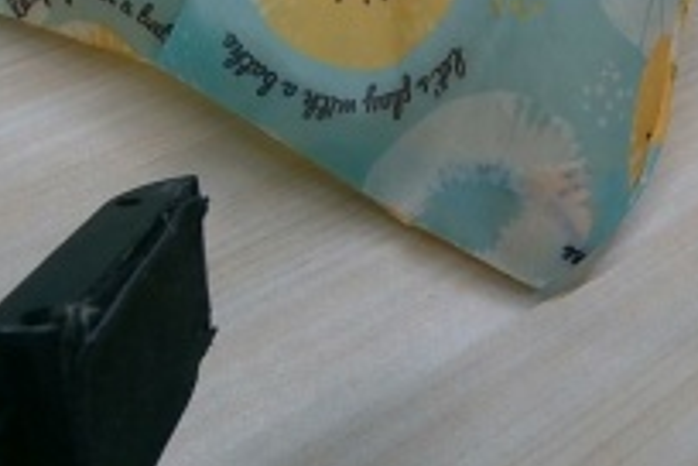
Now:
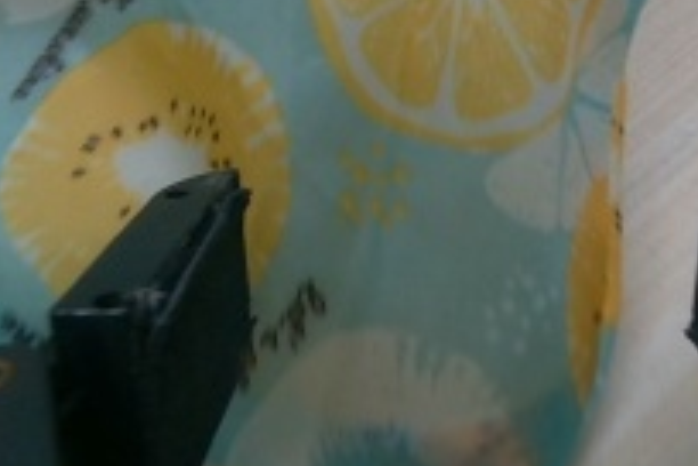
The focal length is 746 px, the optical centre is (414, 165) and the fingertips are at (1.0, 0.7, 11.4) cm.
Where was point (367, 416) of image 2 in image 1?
[482, 154]
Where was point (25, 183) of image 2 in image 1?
out of view
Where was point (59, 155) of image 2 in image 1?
out of view
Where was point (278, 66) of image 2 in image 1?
out of view
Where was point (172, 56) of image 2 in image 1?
out of view
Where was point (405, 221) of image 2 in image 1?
[538, 15]
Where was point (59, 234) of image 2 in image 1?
out of view
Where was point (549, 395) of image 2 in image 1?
[612, 169]
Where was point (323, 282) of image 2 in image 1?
[468, 51]
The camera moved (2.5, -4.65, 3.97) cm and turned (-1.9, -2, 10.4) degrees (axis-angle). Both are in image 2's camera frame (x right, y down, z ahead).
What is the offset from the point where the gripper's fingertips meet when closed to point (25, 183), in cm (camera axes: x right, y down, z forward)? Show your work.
Same point in image 1: out of view, so can't triangulate
Depth by eye ~ 11.1 cm
Right of the camera = (x - centre x) * depth / focal length = (25 - 414) * 11.1 / 746 = -5.8 cm
Down from the camera = (y - centre y) * depth / focal length = (183 - 165) * 11.1 / 746 = 0.3 cm
From the fingertips = (right, down, depth) - fingertips = (-5.8, 0.3, 11.1) - (1.0, 0.7, 11.4) = (-6.8, -0.4, -0.3) cm
Between the fingers? no
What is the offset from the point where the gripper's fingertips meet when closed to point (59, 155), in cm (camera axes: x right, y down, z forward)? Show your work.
Same point in image 1: out of view, so can't triangulate
Depth by eye ~ 11.7 cm
Right of the camera = (x - centre x) * depth / focal length = (59 - 414) * 11.7 / 746 = -5.6 cm
Down from the camera = (y - centre y) * depth / focal length = (155 - 165) * 11.7 / 746 = -0.2 cm
From the fingertips = (right, down, depth) - fingertips = (-5.6, -0.2, 11.7) - (1.0, 0.7, 11.4) = (-6.6, -0.9, 0.3) cm
Between the fingers? no
